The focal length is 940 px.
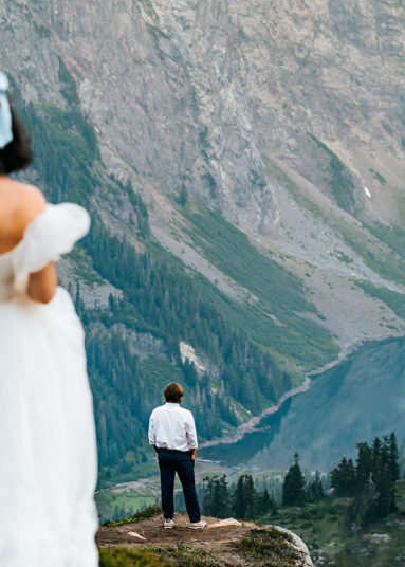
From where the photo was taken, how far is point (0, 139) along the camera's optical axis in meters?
7.45

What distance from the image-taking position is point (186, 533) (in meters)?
21.2

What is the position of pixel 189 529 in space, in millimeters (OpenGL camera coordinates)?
(-288, -5727, -21526)

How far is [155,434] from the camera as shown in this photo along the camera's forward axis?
19121 millimetres

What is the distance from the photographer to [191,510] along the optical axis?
67.5 ft

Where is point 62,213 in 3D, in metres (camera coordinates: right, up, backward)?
(-1.11, 0.55, -7.50)

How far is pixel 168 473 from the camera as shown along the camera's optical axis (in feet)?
64.0

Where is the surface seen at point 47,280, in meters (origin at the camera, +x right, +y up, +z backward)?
(-1.25, 0.02, -7.55)

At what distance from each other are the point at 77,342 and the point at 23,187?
141 centimetres

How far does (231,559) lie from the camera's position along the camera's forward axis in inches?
767

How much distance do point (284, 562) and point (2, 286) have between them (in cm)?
1452

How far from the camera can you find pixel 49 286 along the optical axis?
7577mm

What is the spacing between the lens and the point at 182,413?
759 inches

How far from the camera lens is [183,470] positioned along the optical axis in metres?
19.1

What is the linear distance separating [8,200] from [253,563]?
1408cm
